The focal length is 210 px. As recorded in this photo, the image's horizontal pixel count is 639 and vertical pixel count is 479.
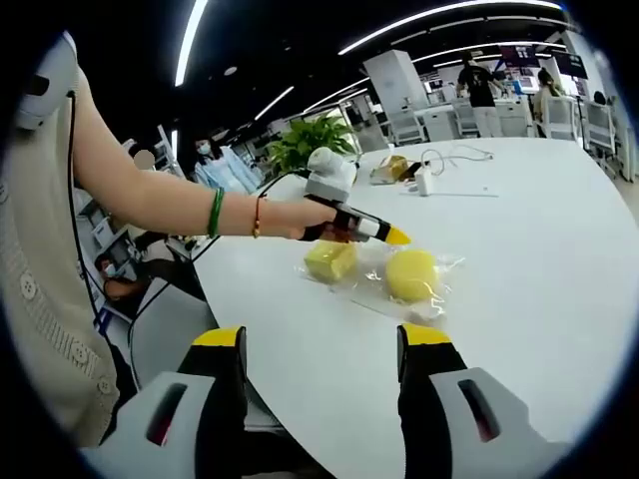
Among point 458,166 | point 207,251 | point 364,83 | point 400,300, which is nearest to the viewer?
point 400,300

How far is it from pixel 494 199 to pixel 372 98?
544.7 cm

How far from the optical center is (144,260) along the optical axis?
930mm

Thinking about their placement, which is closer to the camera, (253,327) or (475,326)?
(475,326)

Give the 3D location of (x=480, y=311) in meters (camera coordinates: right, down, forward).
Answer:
(0.203, 0.096, 0.197)

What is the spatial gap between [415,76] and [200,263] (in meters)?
5.744

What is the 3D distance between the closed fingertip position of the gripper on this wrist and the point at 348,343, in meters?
0.163

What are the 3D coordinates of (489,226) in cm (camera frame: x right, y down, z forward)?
(31.7, -2.0, 30.2)

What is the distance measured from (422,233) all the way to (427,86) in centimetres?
589.3

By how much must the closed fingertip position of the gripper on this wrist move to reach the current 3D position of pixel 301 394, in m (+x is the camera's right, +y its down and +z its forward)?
(-0.037, 0.149, 0.087)

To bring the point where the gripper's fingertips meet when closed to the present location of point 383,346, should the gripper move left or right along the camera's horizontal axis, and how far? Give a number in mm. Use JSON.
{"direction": "right", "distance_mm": 69}

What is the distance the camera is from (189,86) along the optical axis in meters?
2.322

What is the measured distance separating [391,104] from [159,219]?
5.620 metres

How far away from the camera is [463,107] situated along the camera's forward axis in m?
1.995

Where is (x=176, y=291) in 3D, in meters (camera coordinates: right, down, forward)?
(-0.388, 0.149, 0.454)

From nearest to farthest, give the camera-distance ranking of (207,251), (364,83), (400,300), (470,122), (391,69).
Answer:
(400,300)
(207,251)
(470,122)
(391,69)
(364,83)

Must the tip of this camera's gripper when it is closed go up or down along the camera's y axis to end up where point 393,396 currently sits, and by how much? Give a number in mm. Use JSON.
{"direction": "down", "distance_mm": 119}

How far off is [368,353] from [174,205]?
0.328 meters

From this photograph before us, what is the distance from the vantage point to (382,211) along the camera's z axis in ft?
1.759

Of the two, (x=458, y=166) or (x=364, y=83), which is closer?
(x=458, y=166)

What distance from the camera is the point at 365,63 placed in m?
3.963

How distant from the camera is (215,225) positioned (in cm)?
26.7

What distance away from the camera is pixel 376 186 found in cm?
70.4

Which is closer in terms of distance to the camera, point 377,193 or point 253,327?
point 253,327

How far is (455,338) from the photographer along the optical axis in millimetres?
190

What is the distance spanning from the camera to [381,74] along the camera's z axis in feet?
12.949

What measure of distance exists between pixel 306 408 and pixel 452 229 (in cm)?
38.8
